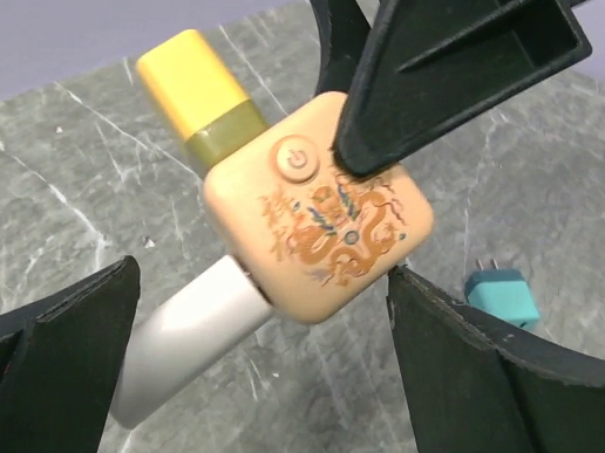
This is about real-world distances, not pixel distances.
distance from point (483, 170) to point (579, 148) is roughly 131 millimetres
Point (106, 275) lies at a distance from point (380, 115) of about 91 millimetres.
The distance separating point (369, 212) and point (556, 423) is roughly 85 millimetres.
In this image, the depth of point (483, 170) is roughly 490 millimetres.
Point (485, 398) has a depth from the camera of 80 millimetres.
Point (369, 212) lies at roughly 139 millimetres from the camera.
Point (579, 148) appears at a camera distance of 527 millimetres.
